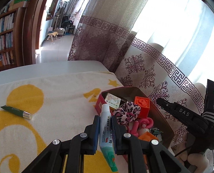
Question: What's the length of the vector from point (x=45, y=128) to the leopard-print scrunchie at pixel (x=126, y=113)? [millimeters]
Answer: Around 210mm, point to point.

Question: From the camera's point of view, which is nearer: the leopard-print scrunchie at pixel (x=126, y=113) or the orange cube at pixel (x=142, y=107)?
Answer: That's the leopard-print scrunchie.

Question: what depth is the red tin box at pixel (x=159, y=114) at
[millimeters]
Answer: About 272mm from the camera.

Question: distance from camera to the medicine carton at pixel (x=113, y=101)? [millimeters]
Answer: Roughly 253mm from the viewpoint.

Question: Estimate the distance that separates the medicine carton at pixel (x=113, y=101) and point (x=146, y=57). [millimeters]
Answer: Around 367mm.

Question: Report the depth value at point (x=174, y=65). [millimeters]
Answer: Close to 263mm.

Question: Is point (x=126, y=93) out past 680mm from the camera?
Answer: nope

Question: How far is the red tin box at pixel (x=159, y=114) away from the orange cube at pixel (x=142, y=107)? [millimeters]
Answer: I'd say 86mm.

